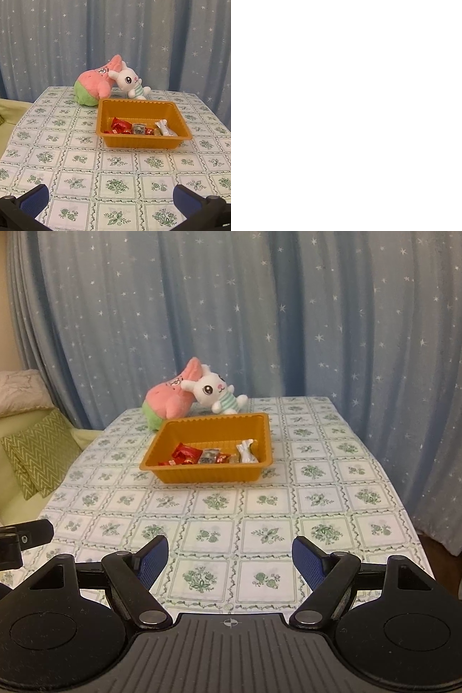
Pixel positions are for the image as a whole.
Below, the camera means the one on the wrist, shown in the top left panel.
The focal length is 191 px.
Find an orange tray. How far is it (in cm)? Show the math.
Position in the image: (143, 142)
Edges: (96, 122), (187, 126)
Span in pixels = sqrt((187 - 96)^2 + (126 - 122)^2) = 91 px
True span ≈ 27.6 cm
Depth = focal length * true span / span in pixels = 191 * 27.6 / 91 = 57.9 cm
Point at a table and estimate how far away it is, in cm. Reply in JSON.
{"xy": [116, 182], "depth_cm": 45.3}
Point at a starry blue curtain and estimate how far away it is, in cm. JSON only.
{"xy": [142, 29], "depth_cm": 88.0}
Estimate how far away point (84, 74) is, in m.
0.73
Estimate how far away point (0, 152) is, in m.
1.02
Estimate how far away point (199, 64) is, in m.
0.89
